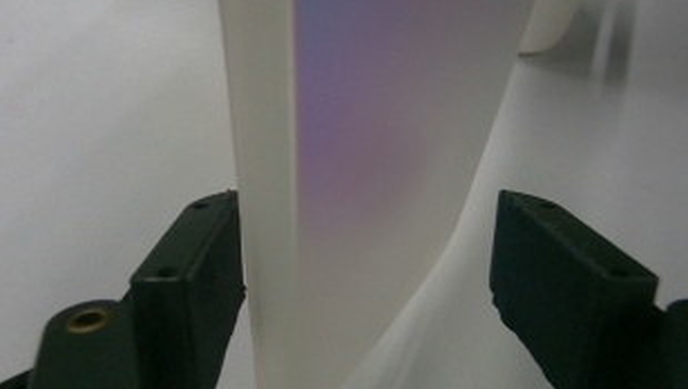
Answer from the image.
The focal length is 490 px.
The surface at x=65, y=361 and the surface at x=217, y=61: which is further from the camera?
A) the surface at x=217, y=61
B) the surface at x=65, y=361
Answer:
A) the surface at x=217, y=61
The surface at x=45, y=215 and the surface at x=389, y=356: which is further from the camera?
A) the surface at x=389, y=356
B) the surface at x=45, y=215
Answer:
B) the surface at x=45, y=215
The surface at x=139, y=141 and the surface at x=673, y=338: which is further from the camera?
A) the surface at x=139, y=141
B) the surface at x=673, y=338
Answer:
A) the surface at x=139, y=141
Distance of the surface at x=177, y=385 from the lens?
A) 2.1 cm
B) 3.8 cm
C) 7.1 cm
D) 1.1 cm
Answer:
C) 7.1 cm
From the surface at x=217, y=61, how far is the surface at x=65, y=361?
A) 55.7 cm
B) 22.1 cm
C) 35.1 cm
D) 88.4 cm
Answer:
B) 22.1 cm
